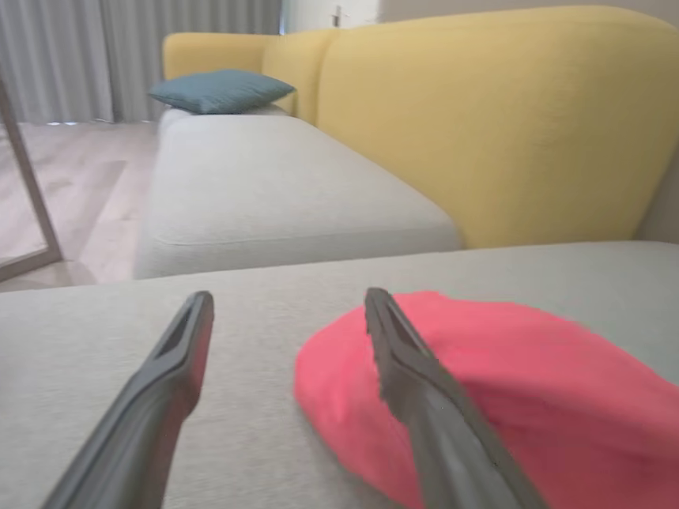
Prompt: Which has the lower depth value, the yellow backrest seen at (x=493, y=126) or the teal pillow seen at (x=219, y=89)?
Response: Should be the yellow backrest.

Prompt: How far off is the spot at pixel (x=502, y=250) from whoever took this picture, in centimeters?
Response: Close to 53.5 centimeters.

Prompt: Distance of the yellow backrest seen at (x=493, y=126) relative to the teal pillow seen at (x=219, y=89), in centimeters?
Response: roughly 122.8 centimeters

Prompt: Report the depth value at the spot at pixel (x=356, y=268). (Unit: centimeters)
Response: I'd estimate 44.8 centimeters.

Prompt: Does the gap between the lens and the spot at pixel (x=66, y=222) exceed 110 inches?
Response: No

